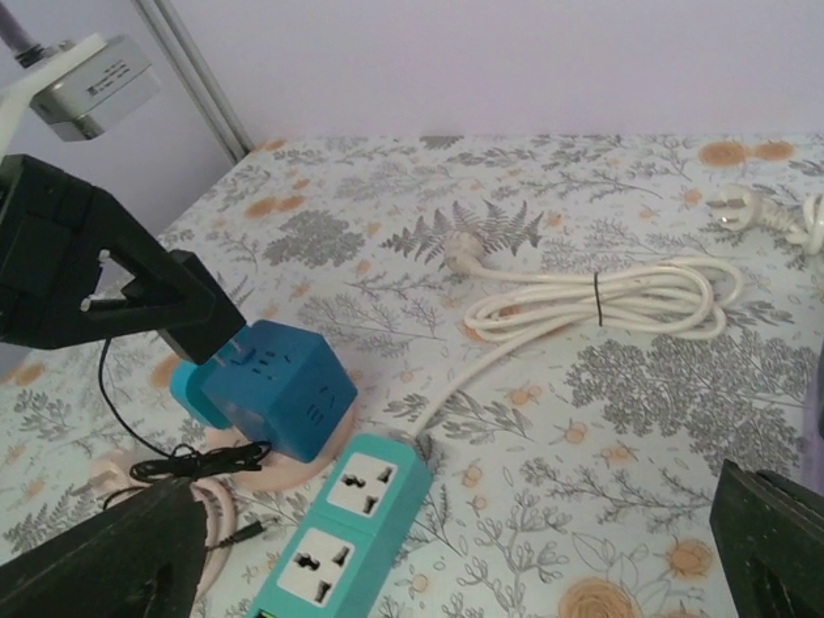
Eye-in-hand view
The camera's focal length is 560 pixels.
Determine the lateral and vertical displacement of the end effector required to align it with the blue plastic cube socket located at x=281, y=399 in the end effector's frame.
You'd move 10.7 centimetres left and 11.0 centimetres down.
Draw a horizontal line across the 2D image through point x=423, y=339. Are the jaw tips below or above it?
The jaw tips appear below point x=423, y=339 in the 2D image.
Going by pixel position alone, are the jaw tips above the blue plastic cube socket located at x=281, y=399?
No.
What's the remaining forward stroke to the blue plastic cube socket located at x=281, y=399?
Roughly 18.8 centimetres ahead of the tips.
